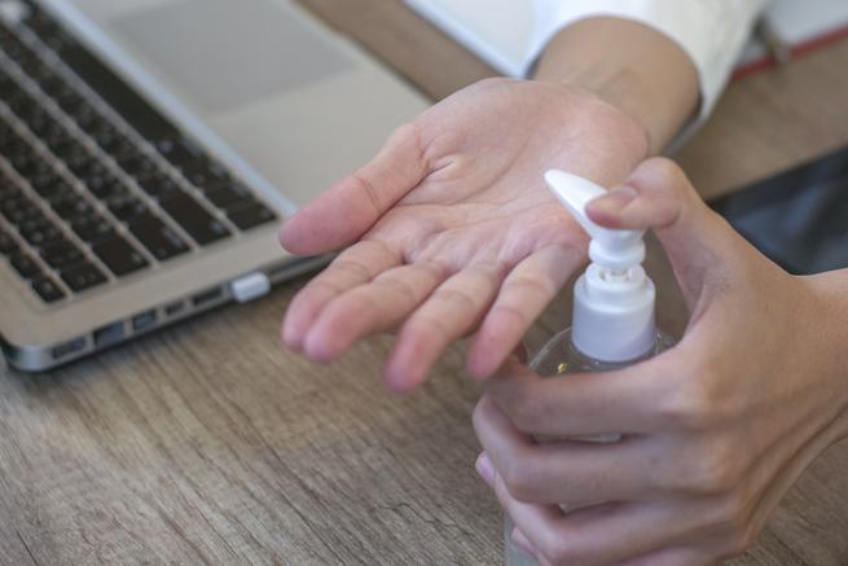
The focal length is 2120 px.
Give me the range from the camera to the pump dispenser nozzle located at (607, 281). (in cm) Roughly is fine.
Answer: 69 cm
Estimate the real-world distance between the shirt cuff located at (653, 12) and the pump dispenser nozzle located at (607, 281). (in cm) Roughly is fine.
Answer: 29 cm
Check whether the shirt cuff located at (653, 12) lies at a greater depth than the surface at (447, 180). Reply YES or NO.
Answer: YES
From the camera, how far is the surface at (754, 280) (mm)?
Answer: 719 mm
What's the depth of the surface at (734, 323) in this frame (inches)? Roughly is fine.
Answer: 28 in
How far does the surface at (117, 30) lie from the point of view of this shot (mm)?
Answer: 1025 mm
